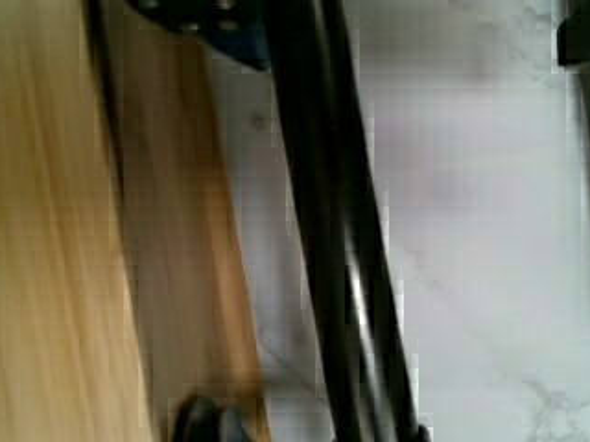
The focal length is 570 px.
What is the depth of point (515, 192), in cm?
22.7
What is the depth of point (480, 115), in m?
0.229
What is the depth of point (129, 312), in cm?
10.4
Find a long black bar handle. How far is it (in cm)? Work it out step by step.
Location: (367, 380)
Opposite edges: (300, 229), (376, 214)
Apparent size = sqrt((376 - 300)**2 + (229 - 214)**2) = 77 px
Actual size ~ 2.0 cm
Depth = focal length * actual size / apparent size = 570 * 2.0 / 77 = 14.8 cm
